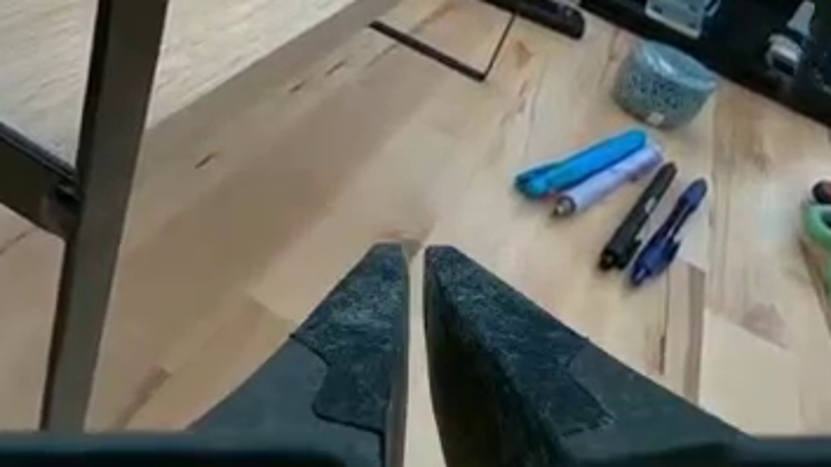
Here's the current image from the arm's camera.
In the picture, is moving to the pale purple pen seen at (644, 160) from the centre a move towards or away from the right edge?
a: away from
b: towards
b

If the gripper moved sideways into the pale purple pen seen at (644, 160), which side of the gripper, right or left, would trail behind the contact, as the camera sees it?
a: left
b: right
a

Reading the photo as a north-up map, which of the pale purple pen seen at (644, 160) or the dark pen seen at (618, 249) would you reach first when walking in from its northern edge?
a: the pale purple pen
b: the dark pen
a

